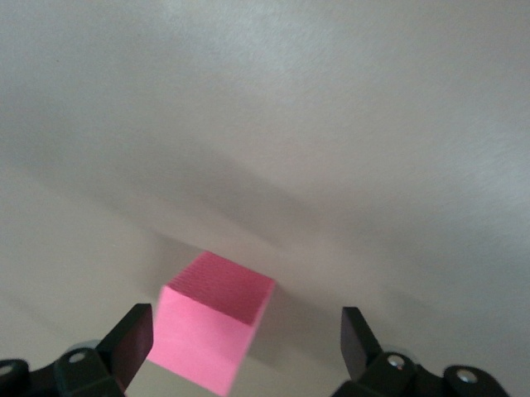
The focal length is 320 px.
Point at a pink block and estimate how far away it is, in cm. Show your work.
Position in the image: (212, 305)
Edge pixels: (180, 375), (230, 261)
Size in pixels = sqrt((230 - 180)^2 + (375 - 261)^2) = 124 px
Real size: about 8.1 cm
Distance = focal length * real size / size in pixels = 320 * 8.1 / 124 = 20.9 cm
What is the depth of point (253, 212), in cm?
23.3
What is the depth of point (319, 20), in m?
0.195
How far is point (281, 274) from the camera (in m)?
0.240
